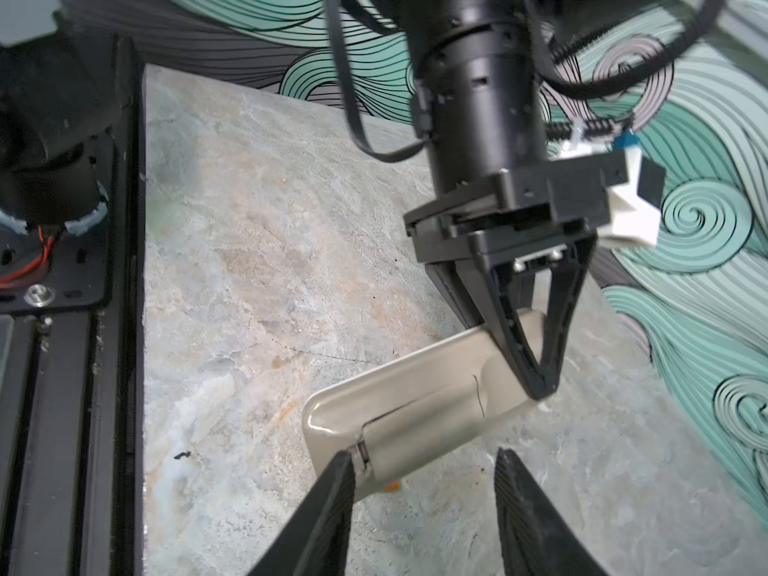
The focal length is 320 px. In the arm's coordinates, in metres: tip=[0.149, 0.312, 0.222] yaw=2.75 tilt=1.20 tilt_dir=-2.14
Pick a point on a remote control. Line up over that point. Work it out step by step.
Remote control: at (448, 367)
Going straight down, the gripper lands at: (363, 498)
Offset right in the picture ~ 0.027 m
Offset up in the picture ~ 0.046 m
Picture right, in the arm's axes = (cos(yaw), sin(yaw)) = (cos(2.75), sin(2.75)) = (-0.924, 0.382)
Picture up, in the arm's axes = (-sin(yaw), cos(yaw)) = (-0.382, -0.924)
Move = offset right * picture right + offset up * picture up = 0.027 * (-0.924, 0.382) + 0.046 * (-0.382, -0.924) = (-0.043, -0.032) m
New position = tip + move = (0.149, 0.312) + (-0.043, -0.032) = (0.106, 0.280) m
Distance to move = sqrt((-0.043)**2 + (-0.032)**2) = 0.054 m
Lined up to begin with (within 0.02 m)? 0.054 >= 0.02, so no
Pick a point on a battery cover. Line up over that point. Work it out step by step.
Battery cover: at (422, 419)
Going straight down, the gripper lands at: (363, 498)
Offset right in the picture ~ 0.018 m
Offset up in the picture ~ 0.026 m
Picture right, in the arm's axes = (cos(yaw), sin(yaw)) = (cos(2.75), sin(2.75)) = (-0.924, 0.382)
Picture up, in the arm's axes = (-sin(yaw), cos(yaw)) = (-0.382, -0.924)
Move = offset right * picture right + offset up * picture up = 0.018 * (-0.924, 0.382) + 0.026 * (-0.382, -0.924) = (-0.027, -0.017) m
New position = tip + move = (0.149, 0.312) + (-0.027, -0.017) = (0.122, 0.295) m
Distance to move = sqrt((-0.027)**2 + (-0.017)**2) = 0.032 m
Lined up to begin with (within 0.02 m)? 0.032 >= 0.02, so no
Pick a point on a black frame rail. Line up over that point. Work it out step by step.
Black frame rail: at (118, 348)
Going straight down, the gripper lands at: (363, 498)
Offset right in the picture ~ -0.164 m
Offset up in the picture ~ 0.107 m
Picture right, in the arm's axes = (cos(yaw), sin(yaw)) = (cos(2.75), sin(2.75)) = (-0.924, 0.382)
Picture up, in the arm's axes = (-sin(yaw), cos(yaw)) = (-0.382, -0.924)
Move = offset right * picture right + offset up * picture up = -0.164 * (-0.924, 0.382) + 0.107 * (-0.382, -0.924) = (0.111, -0.162) m
New position = tip + move = (0.149, 0.312) + (0.111, -0.162) = (0.260, 0.150) m
Distance to move = sqrt(0.111**2 + (-0.162)**2) = 0.196 m
Lined up to begin with (within 0.02 m)? 0.196 >= 0.02, so no
